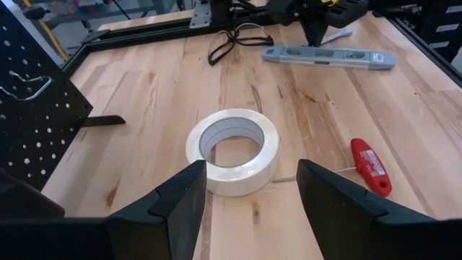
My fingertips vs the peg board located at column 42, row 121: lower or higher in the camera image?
The fingertips are lower in the camera image.

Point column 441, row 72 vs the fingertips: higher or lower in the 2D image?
Point column 441, row 72 is higher in the 2D image.

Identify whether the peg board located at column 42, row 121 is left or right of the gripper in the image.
Left!

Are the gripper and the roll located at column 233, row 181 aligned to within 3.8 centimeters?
No

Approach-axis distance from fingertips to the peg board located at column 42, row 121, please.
The peg board located at column 42, row 121: 19.9 centimeters.

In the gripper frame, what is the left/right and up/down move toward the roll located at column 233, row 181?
The gripper should go 1.0 centimeters left and 8.0 centimeters down.

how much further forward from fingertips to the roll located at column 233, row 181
About 12.2 centimeters along the axis.

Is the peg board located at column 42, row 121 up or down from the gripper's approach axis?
Shift down.

